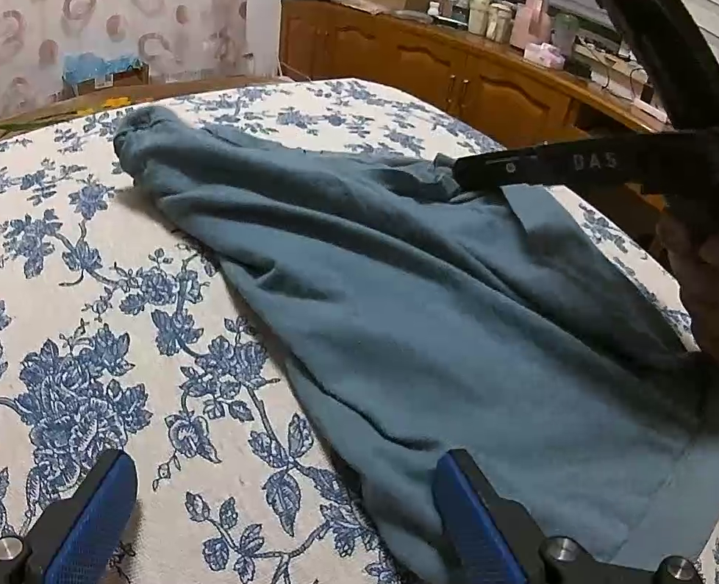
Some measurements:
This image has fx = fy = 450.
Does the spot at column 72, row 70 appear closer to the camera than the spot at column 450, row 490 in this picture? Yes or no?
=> No
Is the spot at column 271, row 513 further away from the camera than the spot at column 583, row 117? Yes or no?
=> No
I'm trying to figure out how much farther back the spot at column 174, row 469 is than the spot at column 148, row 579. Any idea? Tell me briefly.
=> That's about 27 mm.
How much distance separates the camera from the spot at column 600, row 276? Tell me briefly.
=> The spot at column 600, row 276 sits about 209 mm away.
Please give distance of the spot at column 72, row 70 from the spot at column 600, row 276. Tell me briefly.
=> 2074 mm or so.
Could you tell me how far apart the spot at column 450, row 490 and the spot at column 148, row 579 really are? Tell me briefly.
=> Best guess: 85 mm.
